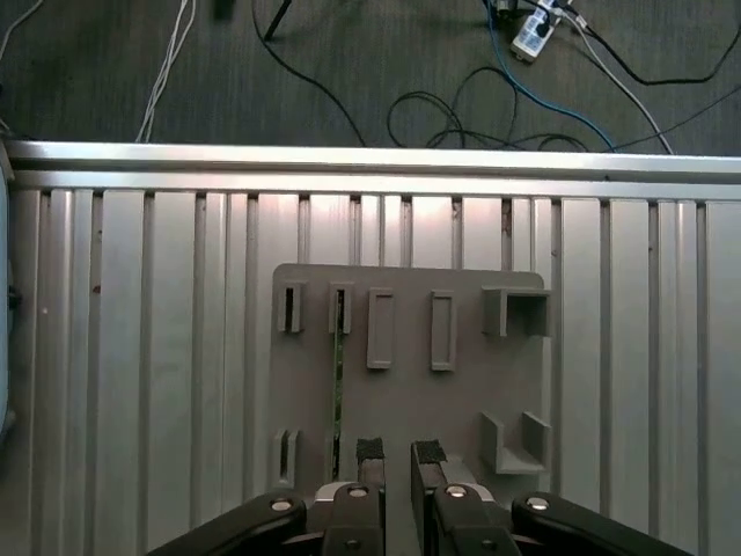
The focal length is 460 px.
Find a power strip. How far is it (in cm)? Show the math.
Position in the image: (528, 43)
Endpoints: (525, 21), (549, 36)
Apparent size = √((549 − 525)² + (36 − 21)²) = 28 px
True size ≈ 7.4 cm
Depth = focal length × true size / apparent size = 460 × 7.4 / 28 = 121.6 cm
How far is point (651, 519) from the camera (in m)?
0.356
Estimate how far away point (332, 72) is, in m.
1.204
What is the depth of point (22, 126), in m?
1.185
